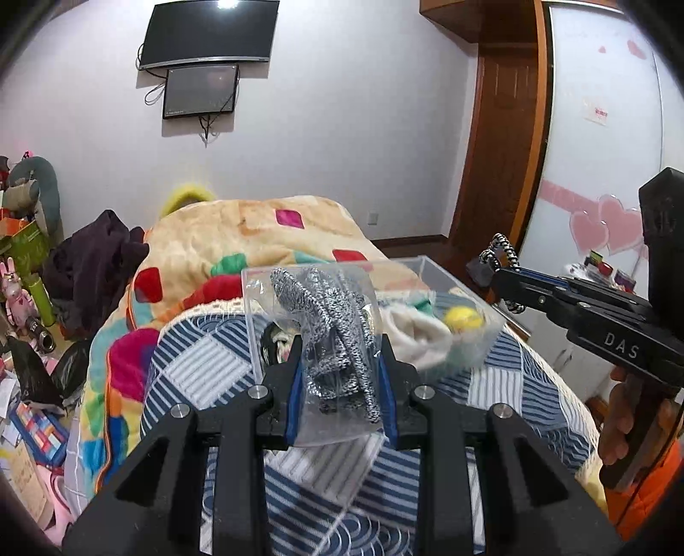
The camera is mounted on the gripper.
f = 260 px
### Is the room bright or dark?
The room is brightly lit.

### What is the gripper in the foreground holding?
It is holding a clear plastic bag with a silver-and-black braided item inside.

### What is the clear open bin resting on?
It is resting on the blue-and-white patterned cover on the bed.

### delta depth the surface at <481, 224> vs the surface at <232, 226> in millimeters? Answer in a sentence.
The surface at <481, 224> is more remote from the camera than the surface at <232, 226> by 1305 mm.

